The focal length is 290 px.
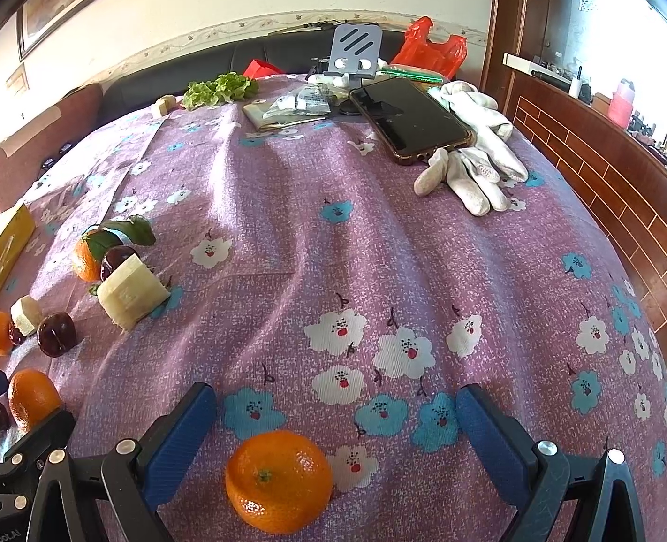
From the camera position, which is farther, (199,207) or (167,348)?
(199,207)

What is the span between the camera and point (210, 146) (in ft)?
0.85

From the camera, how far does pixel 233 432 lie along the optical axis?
0.10 m

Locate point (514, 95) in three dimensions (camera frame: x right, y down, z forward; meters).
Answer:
(0.760, -0.784, 0.885)

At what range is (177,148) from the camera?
28.1 centimetres

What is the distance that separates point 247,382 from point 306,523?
63 mm

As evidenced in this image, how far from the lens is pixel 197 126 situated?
12.89 inches

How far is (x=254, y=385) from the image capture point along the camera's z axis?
110 millimetres

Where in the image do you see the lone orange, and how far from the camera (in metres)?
(277, 480), 0.064 metres

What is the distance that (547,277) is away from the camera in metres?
0.14

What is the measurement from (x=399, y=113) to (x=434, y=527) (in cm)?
31.4

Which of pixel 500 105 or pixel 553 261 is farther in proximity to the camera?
pixel 500 105

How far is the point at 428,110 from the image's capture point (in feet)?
0.80

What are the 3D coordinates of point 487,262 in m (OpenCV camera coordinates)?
(0.086, -0.007, 0.146)

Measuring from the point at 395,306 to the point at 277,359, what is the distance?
58mm

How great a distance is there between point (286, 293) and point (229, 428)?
2.70 inches

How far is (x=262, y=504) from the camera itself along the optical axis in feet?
0.20

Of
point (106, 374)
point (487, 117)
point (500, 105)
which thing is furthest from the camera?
point (500, 105)
